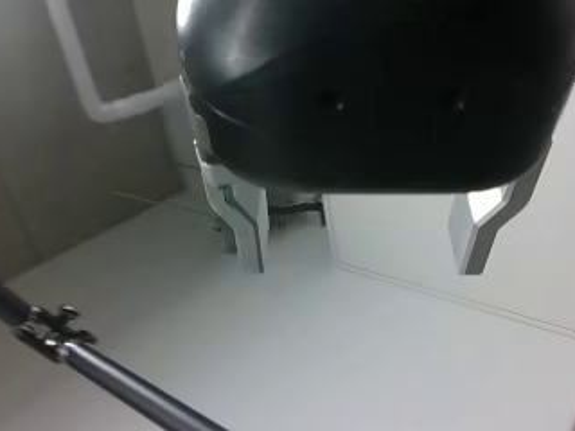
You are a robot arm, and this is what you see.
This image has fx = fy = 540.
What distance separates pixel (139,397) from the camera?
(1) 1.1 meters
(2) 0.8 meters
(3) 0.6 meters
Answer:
3
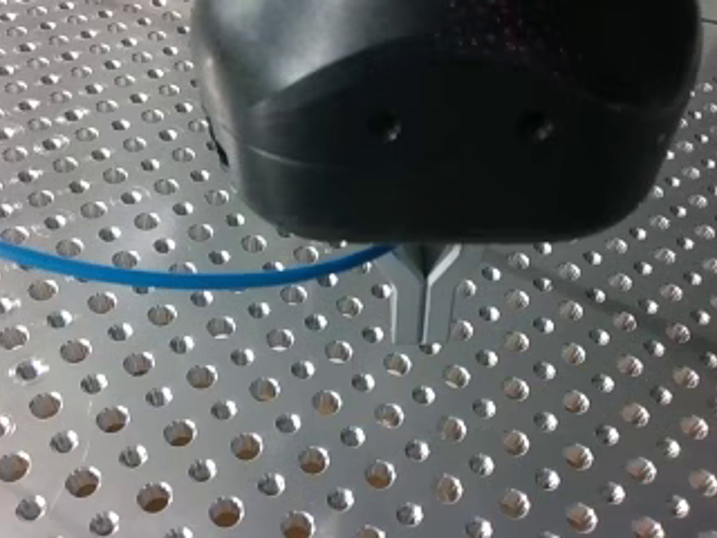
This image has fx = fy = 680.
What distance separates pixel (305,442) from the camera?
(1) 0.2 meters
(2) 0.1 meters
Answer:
1
